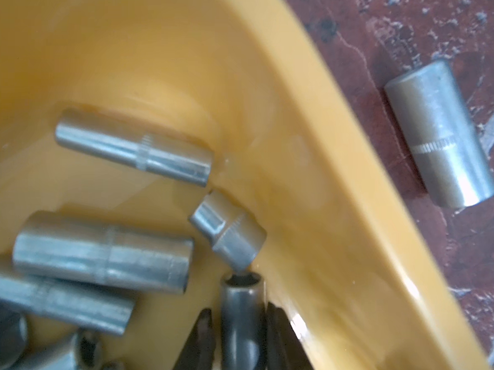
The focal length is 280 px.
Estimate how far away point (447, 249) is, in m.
0.113
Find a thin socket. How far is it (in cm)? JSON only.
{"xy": [89, 133], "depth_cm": 8.3}
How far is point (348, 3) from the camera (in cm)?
10.5
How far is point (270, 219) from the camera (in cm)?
9.1
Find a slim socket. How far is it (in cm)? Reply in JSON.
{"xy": [84, 305], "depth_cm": 8.4}
